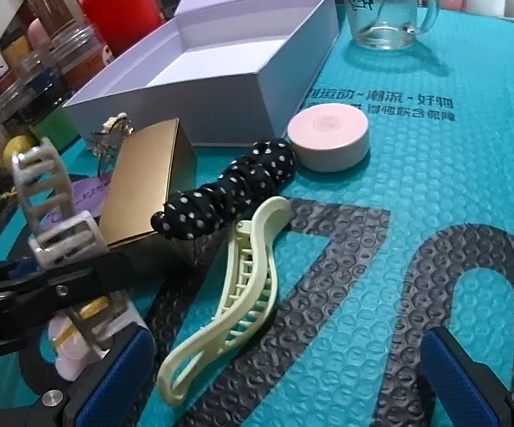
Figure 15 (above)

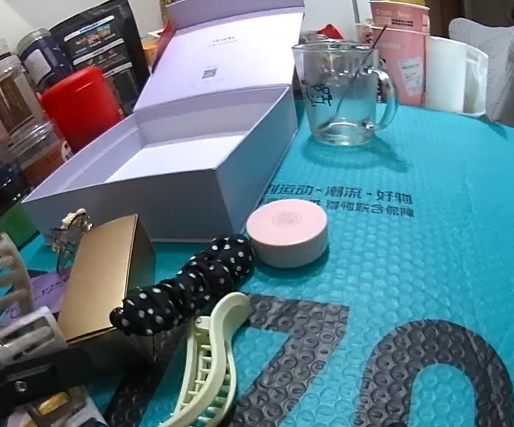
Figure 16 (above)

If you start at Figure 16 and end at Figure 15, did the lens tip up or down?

Down.

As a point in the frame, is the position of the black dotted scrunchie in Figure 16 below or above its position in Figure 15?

Below.

